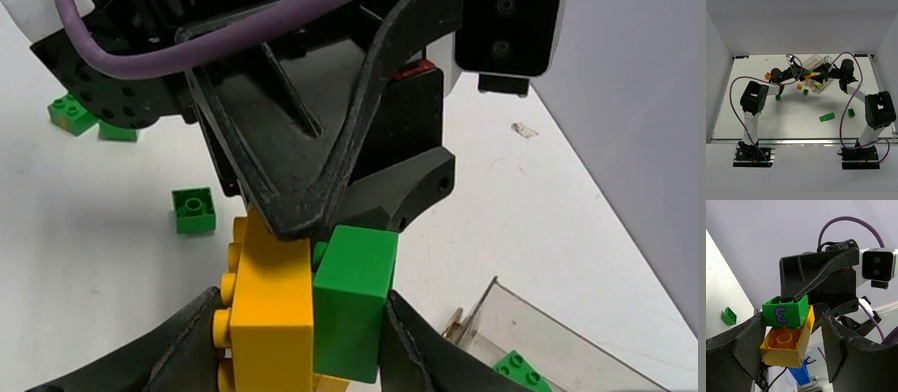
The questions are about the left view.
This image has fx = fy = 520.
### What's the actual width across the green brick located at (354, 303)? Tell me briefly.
Maybe 1.7 centimetres.

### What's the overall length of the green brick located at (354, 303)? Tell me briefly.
Probably 4.2 centimetres.

